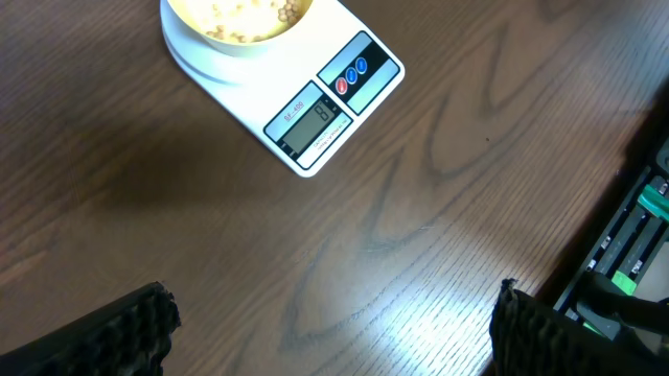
### In the approach direction, what's the distance between the fingertips and the LCD display located at x=306, y=118?
[A] 11.1 cm
[B] 24.0 cm
B

### Give the horizontal offset in the image from the fingertips to the LCD display located at x=306, y=118.
[A] 2.8 cm right
[B] 2.8 cm left
B

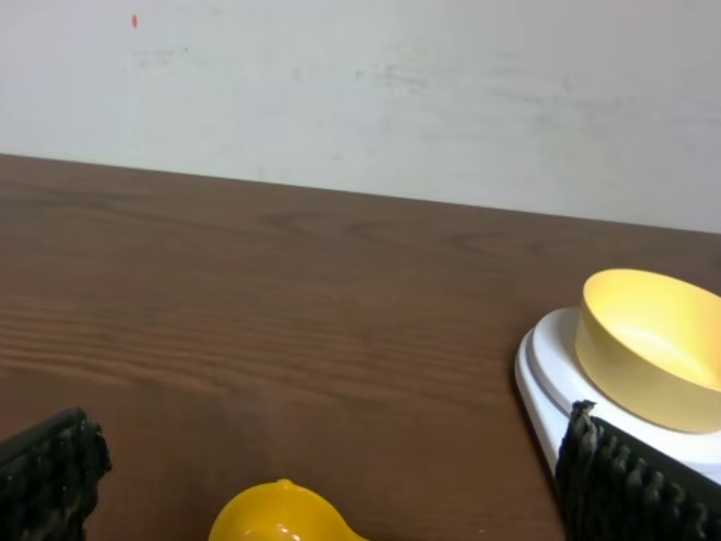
### In the approach direction, what's the distance between the fingertips and the scoop located at x=287, y=516?
[A] 8.2 cm
[B] 1.6 cm
[C] 2.8 cm
[D] 4.8 cm
A

### Give the horizontal offset in the image from the fingertips to the scoop located at x=287, y=516.
[A] 2.2 cm right
[B] 2.2 cm left
B

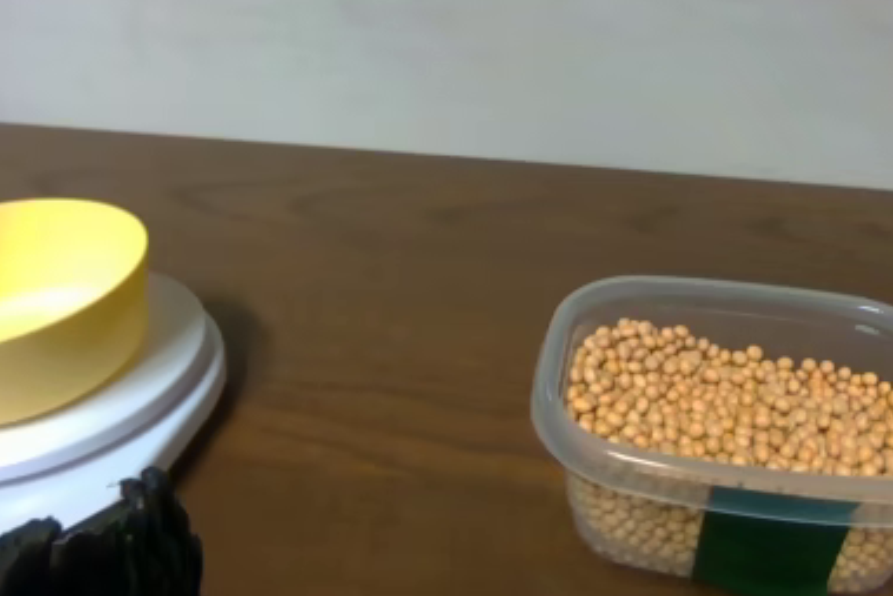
### In the approach direction, what's the distance between the fingertips and the tub located at x=649, y=524?
[A] 3.3 cm
[B] 1.6 cm
[C] 6.7 cm
[D] 13.5 cm
D

### Give the horizontal offset in the image from the fingertips to the tub located at x=649, y=524.
[A] 3.2 cm right
[B] 3.2 cm left
A

